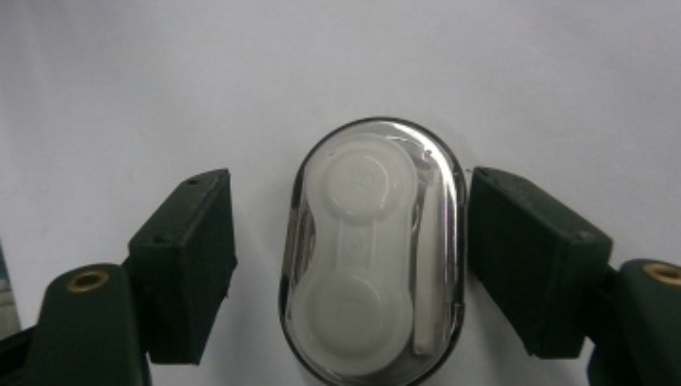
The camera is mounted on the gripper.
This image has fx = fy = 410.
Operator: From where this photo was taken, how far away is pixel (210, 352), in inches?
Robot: About 4.2 inches from the camera.
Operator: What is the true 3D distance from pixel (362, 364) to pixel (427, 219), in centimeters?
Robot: Around 3.3 centimeters.
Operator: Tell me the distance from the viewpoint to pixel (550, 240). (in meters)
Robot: Maybe 0.071 meters.
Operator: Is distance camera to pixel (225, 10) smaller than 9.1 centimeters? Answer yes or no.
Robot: no
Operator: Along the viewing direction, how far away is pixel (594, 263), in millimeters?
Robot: It's about 69 millimeters away.
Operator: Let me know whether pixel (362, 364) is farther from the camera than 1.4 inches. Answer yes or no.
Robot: yes
